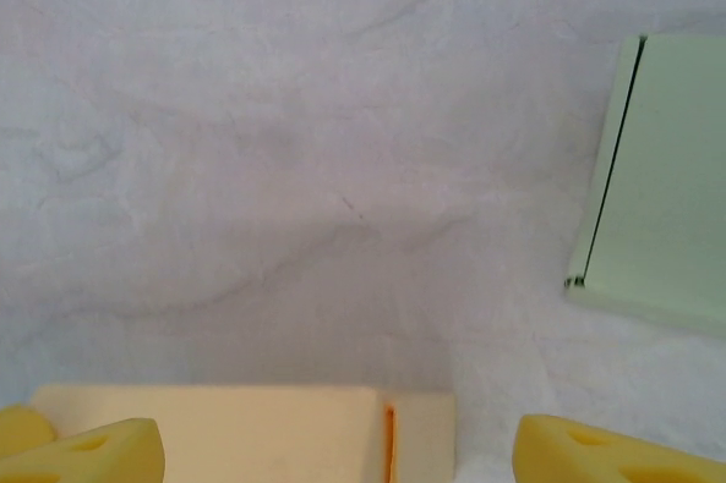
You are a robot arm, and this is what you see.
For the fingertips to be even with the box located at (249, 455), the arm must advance 3.8 centimeters.
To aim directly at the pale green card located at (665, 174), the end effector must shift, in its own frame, up.
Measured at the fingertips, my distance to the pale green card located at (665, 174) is 16.0 centimeters.
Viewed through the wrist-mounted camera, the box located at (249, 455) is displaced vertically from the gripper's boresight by 4.7 centimeters down.
